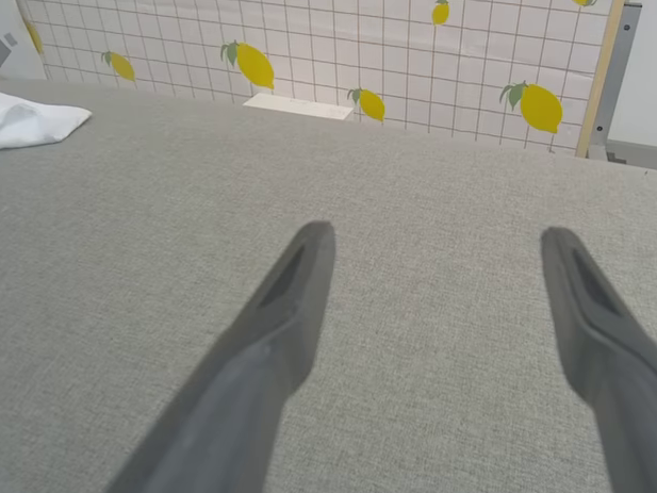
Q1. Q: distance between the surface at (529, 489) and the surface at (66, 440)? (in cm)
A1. 21.4 cm.

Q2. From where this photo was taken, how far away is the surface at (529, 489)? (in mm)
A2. 230 mm.

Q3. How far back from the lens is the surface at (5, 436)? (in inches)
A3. 11.1 in.

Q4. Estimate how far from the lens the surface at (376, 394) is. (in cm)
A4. 27.3 cm.

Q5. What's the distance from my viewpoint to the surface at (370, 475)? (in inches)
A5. 9.7 in.

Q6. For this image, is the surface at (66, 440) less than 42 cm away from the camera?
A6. Yes.

